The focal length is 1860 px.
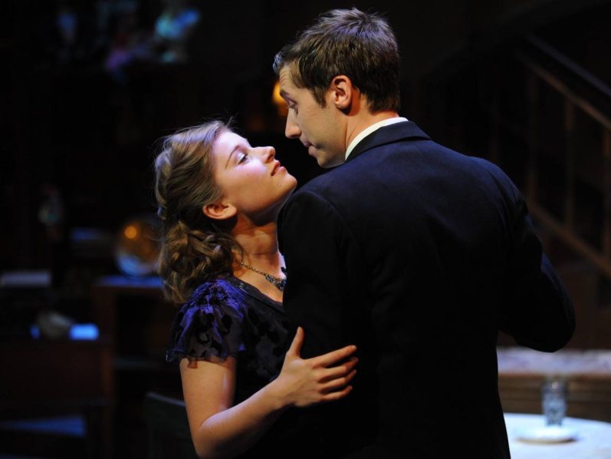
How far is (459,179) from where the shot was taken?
2961 mm

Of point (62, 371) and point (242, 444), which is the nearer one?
point (242, 444)

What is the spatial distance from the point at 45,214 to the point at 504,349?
3.43m

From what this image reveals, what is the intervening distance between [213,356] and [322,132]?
54cm

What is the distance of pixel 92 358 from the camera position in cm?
1018

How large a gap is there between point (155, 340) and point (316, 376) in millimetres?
8557

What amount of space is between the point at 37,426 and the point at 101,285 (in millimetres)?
1448

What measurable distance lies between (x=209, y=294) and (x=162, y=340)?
25.1 feet

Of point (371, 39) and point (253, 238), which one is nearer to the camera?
point (371, 39)

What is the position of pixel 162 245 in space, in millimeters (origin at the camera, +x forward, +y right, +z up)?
(3984, -306, -34)

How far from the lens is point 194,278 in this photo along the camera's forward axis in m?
3.81

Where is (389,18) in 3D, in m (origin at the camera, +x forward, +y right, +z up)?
(12.67, 0.57, 1.44)

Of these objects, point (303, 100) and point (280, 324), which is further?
point (280, 324)

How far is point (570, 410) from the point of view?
977cm

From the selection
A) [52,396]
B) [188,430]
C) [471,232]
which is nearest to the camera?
[471,232]

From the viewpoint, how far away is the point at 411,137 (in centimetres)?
301

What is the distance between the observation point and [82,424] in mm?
11857

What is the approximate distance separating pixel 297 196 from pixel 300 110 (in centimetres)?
32

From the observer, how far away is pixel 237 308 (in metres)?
3.60

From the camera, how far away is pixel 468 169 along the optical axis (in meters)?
3.01

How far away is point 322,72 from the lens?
2.99 metres

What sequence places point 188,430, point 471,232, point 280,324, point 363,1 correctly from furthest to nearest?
point 363,1 → point 188,430 → point 280,324 → point 471,232

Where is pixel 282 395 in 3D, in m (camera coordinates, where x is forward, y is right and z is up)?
(2.92, -0.04, -0.26)
